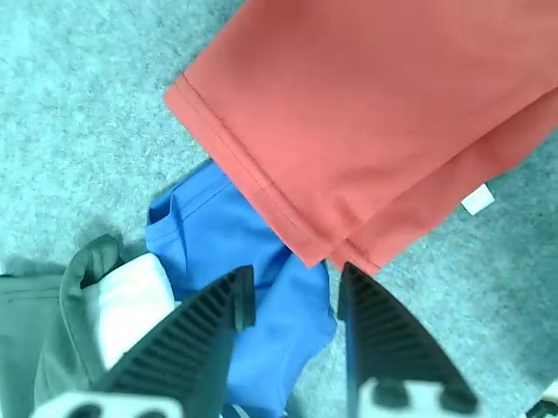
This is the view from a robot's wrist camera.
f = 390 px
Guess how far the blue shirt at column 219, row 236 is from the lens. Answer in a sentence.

It's 24.8 cm away.

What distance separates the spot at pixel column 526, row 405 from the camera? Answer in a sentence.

I'd say 24.2 cm.

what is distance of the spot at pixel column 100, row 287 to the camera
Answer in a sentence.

The spot at pixel column 100, row 287 sits about 25.1 cm away.

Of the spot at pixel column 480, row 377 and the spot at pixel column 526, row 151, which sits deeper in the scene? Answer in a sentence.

My answer is the spot at pixel column 480, row 377.

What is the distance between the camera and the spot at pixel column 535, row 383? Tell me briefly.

23.9 cm from the camera.

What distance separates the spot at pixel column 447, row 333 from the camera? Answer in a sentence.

I'd say 24.3 cm.

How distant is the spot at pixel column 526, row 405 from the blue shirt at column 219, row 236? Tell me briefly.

Estimated: 21.7 cm.

